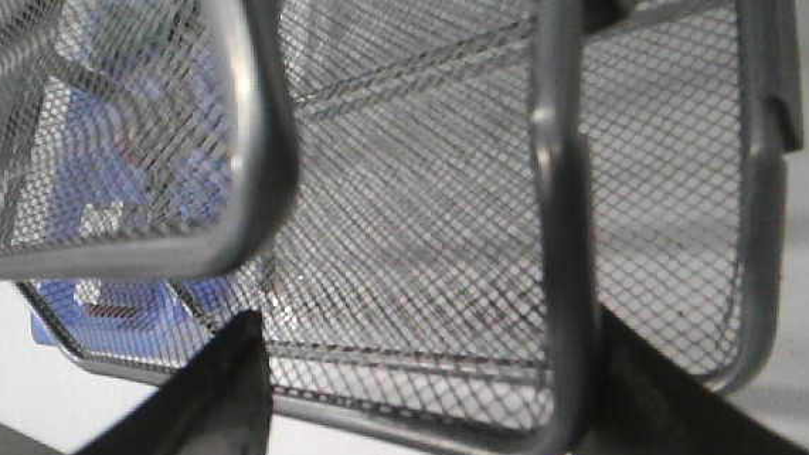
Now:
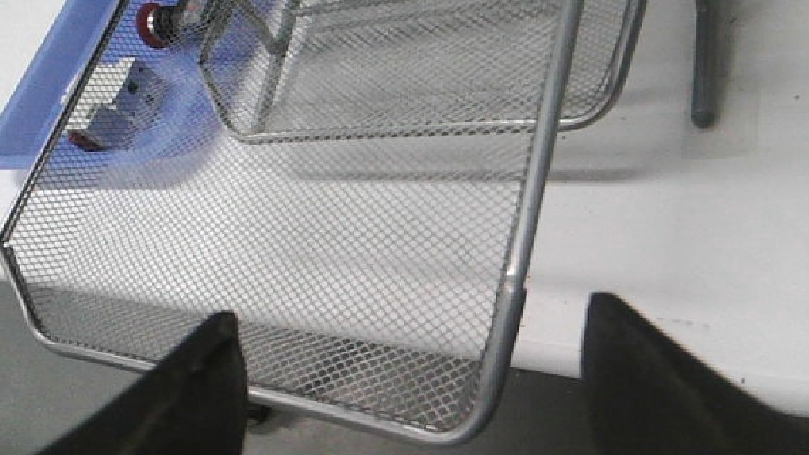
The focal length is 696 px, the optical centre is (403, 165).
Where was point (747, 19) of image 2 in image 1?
out of view
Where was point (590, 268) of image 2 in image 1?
out of view
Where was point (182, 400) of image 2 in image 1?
on the gripper
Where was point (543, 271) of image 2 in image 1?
out of view
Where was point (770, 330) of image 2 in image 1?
out of view
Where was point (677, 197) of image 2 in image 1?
out of view
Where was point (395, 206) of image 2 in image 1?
hidden
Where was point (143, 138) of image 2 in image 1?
[147, 304]
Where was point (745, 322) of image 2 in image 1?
out of view
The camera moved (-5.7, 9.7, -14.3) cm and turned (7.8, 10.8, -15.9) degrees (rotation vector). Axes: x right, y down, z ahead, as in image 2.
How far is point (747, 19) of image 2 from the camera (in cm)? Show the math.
Match in image 1: out of view, so can't triangulate
Depth by eye ≈ 32.9 cm
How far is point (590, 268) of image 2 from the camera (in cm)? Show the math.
Match in image 1: out of view, so can't triangulate
Depth by eye ≈ 30.8 cm
